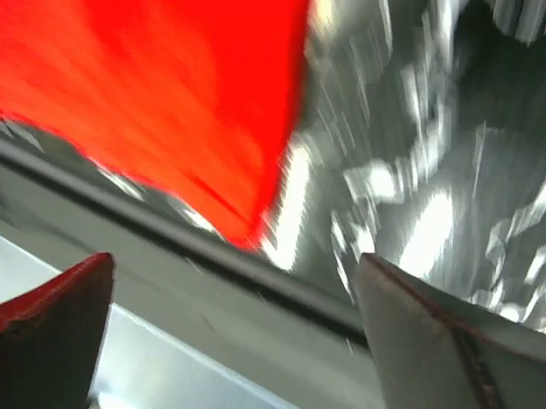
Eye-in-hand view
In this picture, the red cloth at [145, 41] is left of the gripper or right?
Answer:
left
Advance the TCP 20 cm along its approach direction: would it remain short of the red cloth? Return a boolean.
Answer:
false
